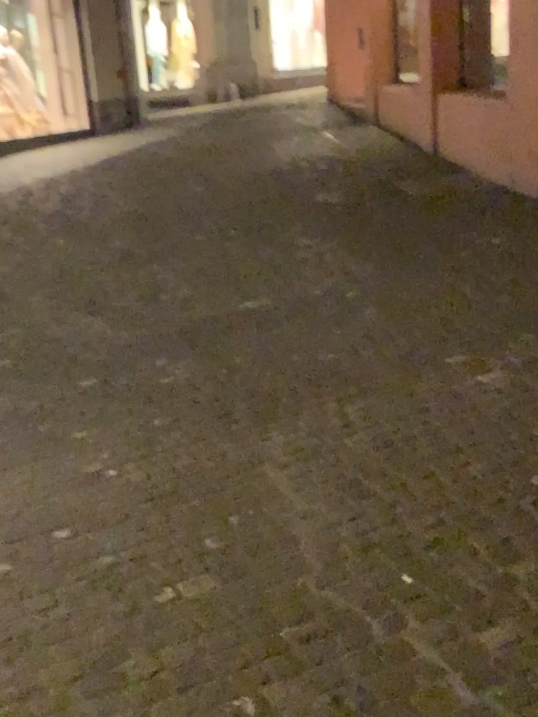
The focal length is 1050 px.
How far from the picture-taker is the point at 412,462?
3538 millimetres

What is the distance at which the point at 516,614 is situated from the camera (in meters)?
2.53

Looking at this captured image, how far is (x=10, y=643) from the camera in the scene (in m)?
2.74

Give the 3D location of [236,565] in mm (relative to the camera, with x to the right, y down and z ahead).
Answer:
(-94, 600, 3012)

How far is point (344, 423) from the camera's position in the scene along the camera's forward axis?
401 cm

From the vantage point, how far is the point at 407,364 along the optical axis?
459 centimetres

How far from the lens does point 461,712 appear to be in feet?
7.17

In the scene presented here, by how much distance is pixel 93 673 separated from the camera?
2545 millimetres

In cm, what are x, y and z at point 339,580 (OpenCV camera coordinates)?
(19, 60, 284)

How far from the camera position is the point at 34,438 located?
4404 millimetres

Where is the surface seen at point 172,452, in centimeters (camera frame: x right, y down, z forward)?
(-37, 36, 399)

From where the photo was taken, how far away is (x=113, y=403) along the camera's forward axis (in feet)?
15.4
